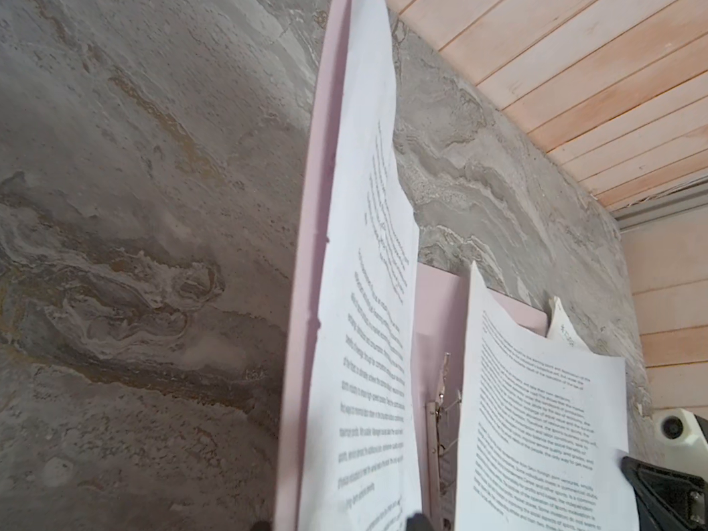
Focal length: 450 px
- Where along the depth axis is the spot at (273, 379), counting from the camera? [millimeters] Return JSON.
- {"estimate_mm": 247}
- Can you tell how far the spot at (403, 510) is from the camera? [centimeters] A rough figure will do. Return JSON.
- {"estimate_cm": 23}
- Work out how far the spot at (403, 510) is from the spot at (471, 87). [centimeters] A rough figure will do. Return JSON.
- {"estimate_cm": 44}
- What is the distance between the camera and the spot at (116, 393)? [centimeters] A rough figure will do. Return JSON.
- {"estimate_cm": 19}
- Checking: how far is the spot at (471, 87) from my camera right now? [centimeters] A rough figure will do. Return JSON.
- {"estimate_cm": 52}
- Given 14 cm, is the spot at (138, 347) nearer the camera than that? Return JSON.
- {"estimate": false}
